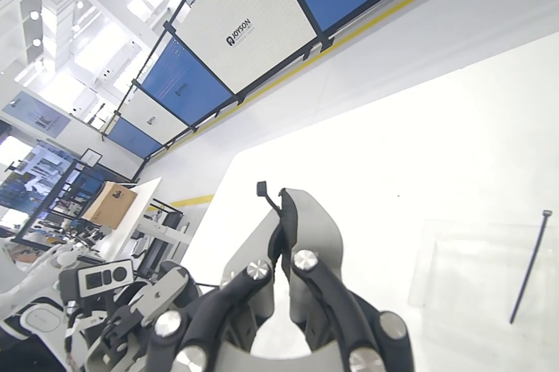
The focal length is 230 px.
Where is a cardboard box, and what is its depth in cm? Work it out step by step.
Pixel: (112, 204)
Opposite edges: (97, 224), (121, 185)
Size in the image = sqrt((121 - 97)**2 + (224 - 185)**2) = 46 px
Actual size ~ 29.0 cm
Depth = focal length * actual size / size in the image = 230 * 29.0 / 46 = 145.0 cm
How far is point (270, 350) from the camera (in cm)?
33.4
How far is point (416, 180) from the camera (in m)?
0.316
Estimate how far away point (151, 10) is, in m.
3.998
